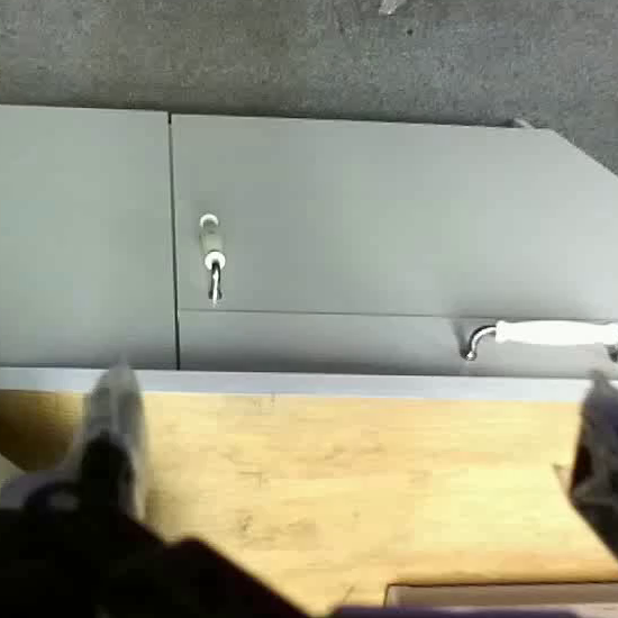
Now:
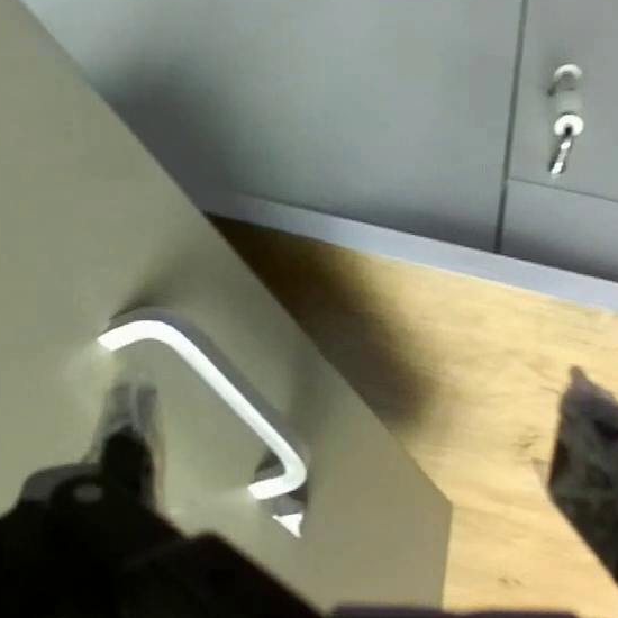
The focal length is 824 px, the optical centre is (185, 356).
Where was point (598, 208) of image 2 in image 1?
[251, 320]
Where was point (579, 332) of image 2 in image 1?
[250, 418]
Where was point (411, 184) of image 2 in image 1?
[99, 329]
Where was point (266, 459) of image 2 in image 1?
out of view
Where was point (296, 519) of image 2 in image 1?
out of view
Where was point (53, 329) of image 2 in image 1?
out of view
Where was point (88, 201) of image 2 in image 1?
out of view
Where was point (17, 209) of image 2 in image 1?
out of view
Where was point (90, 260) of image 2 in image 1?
out of view
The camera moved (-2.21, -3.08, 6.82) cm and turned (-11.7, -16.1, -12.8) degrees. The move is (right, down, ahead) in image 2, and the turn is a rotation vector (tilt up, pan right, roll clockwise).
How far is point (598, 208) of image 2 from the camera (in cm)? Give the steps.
Same point in image 1: (251, 320)
Lens distortion: small
With the camera's turn undone = (251, 320) rotated by (11.7, 16.1, 12.8) degrees = (528, 184)
Disparity in x = 528 − 598 = -70 px
Pixels from centre = 528 − 185 = 343 px
Depth = (focal length × move right − pixels from centre × move ahead) ÷ disparity = (824 × (-2.21) − 343 × 6.82) ÷ (-70) = (-1821.04 − 2339.26) ÷ (-70) = -4160.3 ÷ (-70) = 59.4 cm
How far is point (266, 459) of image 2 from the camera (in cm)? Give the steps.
Same point in image 1: out of view, so can't triangulate
Depth by eye ≈ 33.9 cm
